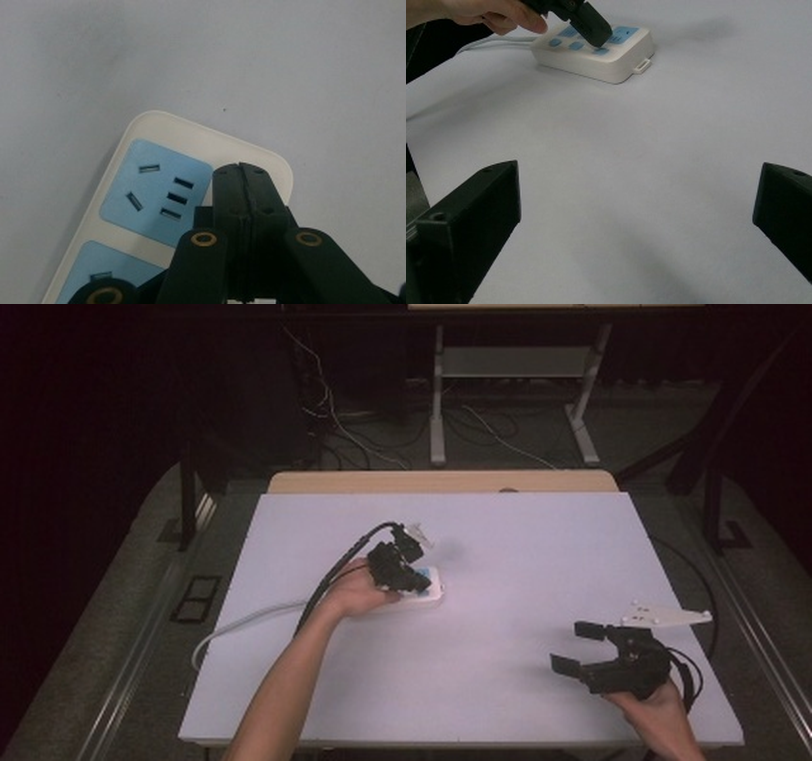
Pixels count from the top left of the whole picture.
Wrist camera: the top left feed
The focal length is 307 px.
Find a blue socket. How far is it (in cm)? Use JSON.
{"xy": [157, 193], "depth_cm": 11.5}
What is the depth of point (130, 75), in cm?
16.1
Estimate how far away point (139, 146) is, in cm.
12.0
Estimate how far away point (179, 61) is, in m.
0.165
